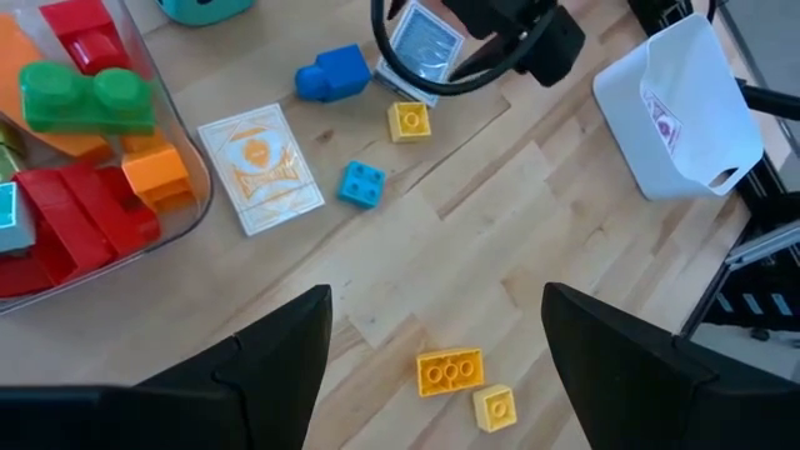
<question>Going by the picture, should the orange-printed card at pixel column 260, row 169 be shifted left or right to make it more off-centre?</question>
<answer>left</answer>
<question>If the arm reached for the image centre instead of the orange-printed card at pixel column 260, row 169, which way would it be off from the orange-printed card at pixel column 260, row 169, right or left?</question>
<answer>right</answer>
